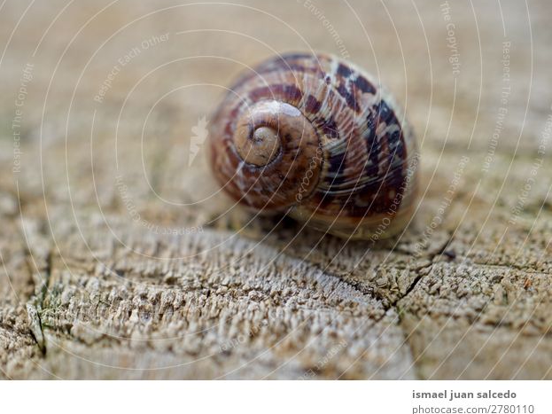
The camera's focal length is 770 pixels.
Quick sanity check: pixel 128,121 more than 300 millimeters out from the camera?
no
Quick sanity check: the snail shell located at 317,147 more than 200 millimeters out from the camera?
no
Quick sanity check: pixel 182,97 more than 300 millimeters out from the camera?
no
